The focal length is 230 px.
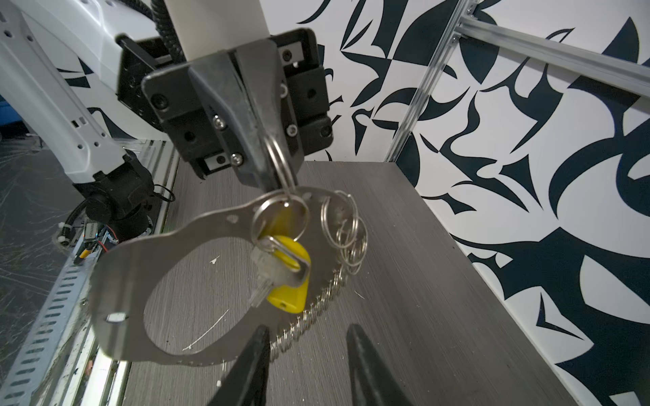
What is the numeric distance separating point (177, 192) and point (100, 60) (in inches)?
14.23

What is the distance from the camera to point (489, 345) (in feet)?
1.431

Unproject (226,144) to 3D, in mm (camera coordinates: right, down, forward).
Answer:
(-47, -32, 127)

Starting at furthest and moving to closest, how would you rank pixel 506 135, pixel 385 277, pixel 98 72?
pixel 506 135 > pixel 385 277 > pixel 98 72

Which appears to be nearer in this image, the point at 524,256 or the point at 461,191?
the point at 524,256

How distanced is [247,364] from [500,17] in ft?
2.617

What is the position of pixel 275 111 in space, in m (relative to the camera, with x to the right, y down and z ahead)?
(-0.014, -0.035, 0.091)

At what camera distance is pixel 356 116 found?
2.475 ft

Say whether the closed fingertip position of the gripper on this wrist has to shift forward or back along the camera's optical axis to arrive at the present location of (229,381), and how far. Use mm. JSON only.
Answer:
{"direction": "back", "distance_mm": 26}

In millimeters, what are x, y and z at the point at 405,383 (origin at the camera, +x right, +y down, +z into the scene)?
(154, 269, 365)

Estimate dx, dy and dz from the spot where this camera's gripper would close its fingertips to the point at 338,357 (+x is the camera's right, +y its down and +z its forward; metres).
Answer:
(0.047, 0.182, 0.276)

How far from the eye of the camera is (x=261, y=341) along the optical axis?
8.3 centimetres

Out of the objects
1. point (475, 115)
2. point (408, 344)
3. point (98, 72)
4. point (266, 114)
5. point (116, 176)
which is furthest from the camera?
point (475, 115)

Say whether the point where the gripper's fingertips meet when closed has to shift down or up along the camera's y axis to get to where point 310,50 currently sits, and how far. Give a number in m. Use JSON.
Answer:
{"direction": "up", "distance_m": 0.139}

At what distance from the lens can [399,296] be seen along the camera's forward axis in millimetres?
469

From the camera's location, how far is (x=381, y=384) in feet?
0.202

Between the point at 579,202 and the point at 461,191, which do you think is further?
the point at 461,191

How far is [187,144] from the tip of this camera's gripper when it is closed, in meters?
0.121

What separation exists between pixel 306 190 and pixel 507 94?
67.5cm

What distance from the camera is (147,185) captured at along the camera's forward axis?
0.384 metres

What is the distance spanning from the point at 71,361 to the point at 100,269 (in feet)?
1.264

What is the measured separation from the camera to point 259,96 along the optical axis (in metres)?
0.095

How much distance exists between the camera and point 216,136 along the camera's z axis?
5.58 inches

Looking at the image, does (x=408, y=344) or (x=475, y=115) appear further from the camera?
(x=475, y=115)

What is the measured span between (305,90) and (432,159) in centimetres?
70.5

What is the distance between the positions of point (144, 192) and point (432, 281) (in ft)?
1.957

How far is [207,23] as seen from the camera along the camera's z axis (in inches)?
4.80
